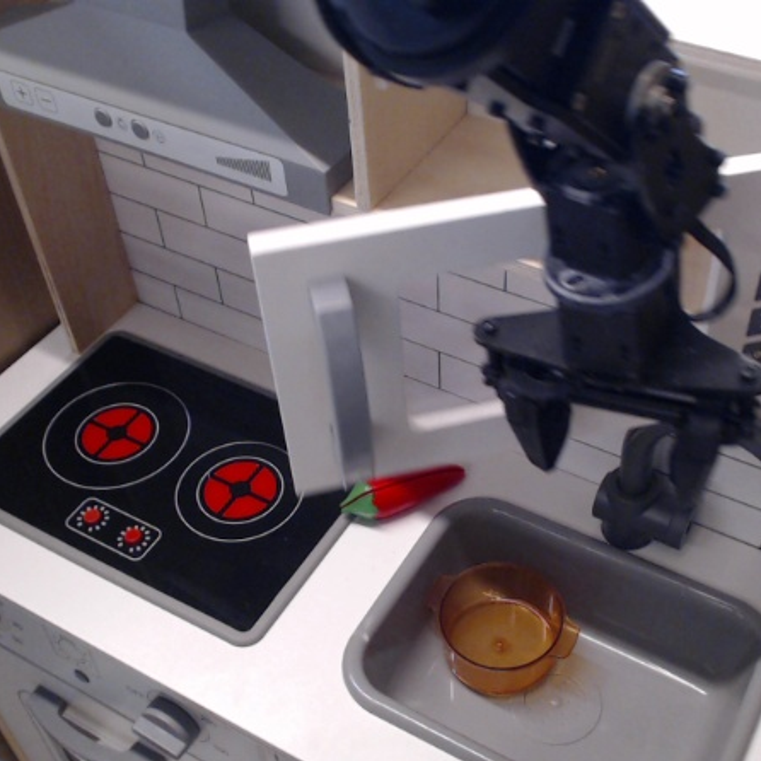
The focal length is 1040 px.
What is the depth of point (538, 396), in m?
0.381
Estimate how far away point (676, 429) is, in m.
0.357
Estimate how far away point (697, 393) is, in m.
0.346
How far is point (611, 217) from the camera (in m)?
0.291
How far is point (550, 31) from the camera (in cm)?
23.3
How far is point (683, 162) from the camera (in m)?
0.288
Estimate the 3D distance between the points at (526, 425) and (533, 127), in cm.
15.8
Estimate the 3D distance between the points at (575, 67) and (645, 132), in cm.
3.2
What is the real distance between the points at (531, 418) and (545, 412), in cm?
0.9
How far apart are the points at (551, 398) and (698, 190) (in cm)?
12.0
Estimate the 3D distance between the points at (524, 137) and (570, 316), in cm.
6.5
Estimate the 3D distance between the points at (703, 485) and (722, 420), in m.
0.033
